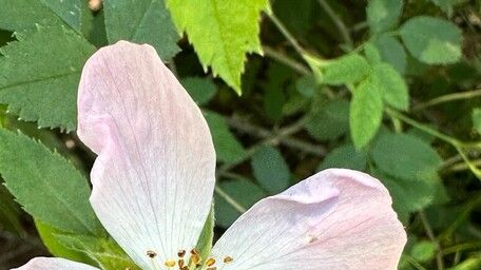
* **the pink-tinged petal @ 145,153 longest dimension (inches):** 1
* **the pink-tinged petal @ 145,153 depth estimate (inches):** 5
